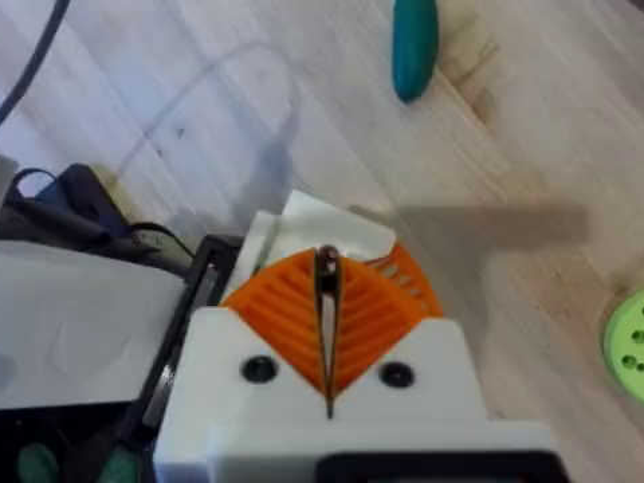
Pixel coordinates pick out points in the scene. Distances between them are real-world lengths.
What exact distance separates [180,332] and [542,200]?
28.8 centimetres

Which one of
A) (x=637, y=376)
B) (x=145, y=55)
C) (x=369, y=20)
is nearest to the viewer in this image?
(x=637, y=376)

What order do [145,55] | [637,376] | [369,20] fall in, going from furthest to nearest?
1. [145,55]
2. [369,20]
3. [637,376]

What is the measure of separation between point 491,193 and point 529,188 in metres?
0.028

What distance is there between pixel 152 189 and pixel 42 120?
126mm

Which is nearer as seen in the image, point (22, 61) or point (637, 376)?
point (637, 376)

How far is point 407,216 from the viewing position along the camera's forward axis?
391mm

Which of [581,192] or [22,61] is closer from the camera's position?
[581,192]

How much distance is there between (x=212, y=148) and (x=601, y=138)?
306 mm

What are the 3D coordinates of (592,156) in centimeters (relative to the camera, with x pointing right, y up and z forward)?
(20.2, 6.4, 36.6)

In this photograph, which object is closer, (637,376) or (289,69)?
(637,376)

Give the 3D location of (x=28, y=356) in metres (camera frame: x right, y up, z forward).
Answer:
(-0.098, -0.038, 0.164)

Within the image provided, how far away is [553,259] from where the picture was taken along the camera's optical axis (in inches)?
14.72

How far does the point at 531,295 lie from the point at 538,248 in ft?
0.120

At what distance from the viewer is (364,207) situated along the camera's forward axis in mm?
397

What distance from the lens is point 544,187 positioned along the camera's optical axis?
373mm

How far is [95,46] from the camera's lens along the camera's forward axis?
1.418ft

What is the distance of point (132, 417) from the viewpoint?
213 mm

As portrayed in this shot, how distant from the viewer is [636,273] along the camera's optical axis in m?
0.364

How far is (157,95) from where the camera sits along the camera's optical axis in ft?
1.390

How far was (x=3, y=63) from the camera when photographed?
449 mm

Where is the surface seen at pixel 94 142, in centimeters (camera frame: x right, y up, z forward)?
(-20.3, 8.8, 43.6)

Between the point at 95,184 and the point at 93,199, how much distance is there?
1.4cm
